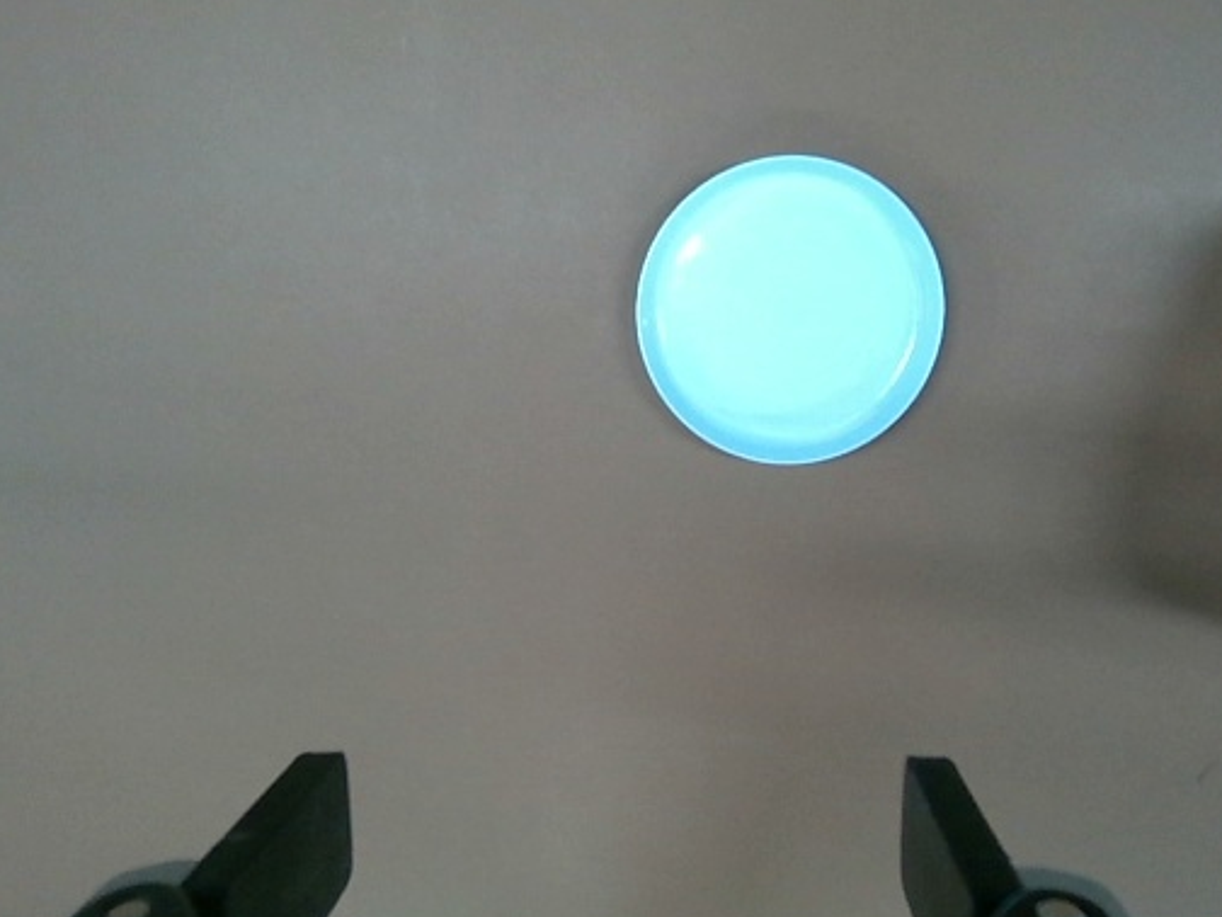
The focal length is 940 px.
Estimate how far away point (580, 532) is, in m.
0.623
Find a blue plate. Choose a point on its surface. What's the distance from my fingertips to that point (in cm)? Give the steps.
Where the fingertips would meet: at (625, 810), depth: about 16.4 cm
Blue plate: at (791, 292), depth: about 57.9 cm
Ahead = object depth - fingertip depth = 57.9 - 16.4 = 41.5 cm
Right of the fingertips: about 7.6 cm
Down from the fingertips: about -16.2 cm
Total distance = sqrt(ahead^2 + right^2 + down^2) = sqrt(41.5^2 + 7.6^2 + (-16.2)^2) = 45.2 cm
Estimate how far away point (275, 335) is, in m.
0.615
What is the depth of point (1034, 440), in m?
0.590
